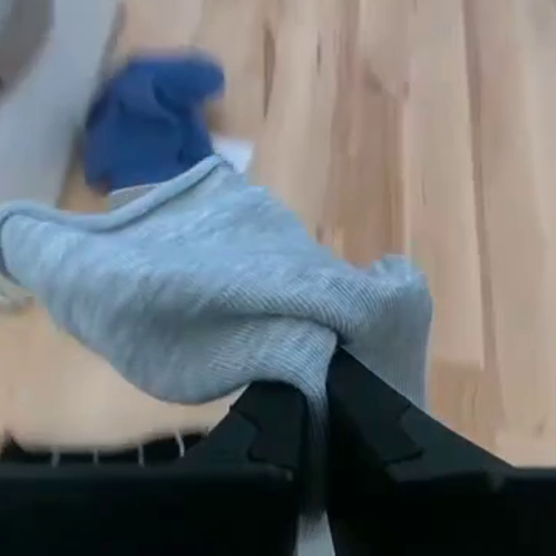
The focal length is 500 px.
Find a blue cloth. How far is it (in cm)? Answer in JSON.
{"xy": [150, 144], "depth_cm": 33.6}
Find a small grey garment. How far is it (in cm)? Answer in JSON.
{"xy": [187, 280], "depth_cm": 10.0}
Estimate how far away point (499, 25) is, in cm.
44.8
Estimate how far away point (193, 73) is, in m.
0.345
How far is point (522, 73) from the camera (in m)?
0.420
